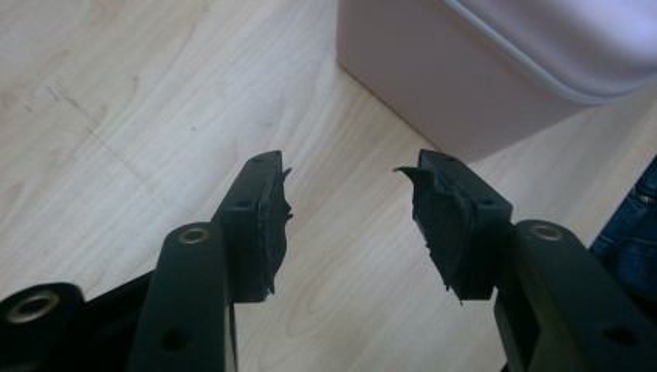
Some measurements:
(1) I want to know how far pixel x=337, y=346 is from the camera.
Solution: 0.236 m.
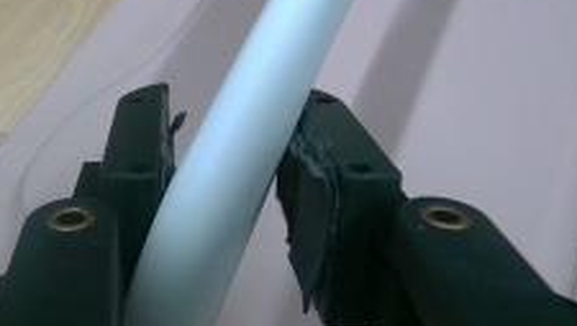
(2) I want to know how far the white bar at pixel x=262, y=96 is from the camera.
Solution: 0.093 m.
